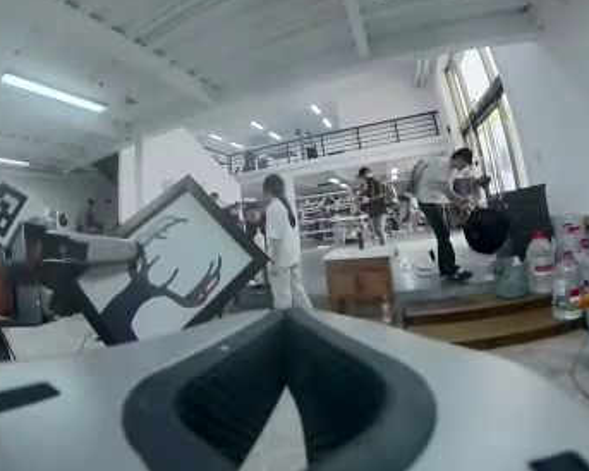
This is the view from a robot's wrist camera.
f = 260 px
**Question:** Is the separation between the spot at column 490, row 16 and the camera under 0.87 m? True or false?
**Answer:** false

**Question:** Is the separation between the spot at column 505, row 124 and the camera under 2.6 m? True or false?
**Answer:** false

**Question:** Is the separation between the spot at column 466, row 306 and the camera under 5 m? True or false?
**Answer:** true

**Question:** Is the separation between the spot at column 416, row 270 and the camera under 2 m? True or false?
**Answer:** false

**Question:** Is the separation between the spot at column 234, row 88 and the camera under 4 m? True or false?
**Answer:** true

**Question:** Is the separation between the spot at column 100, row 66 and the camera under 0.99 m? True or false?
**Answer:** false

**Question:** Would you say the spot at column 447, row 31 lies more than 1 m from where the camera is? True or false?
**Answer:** true

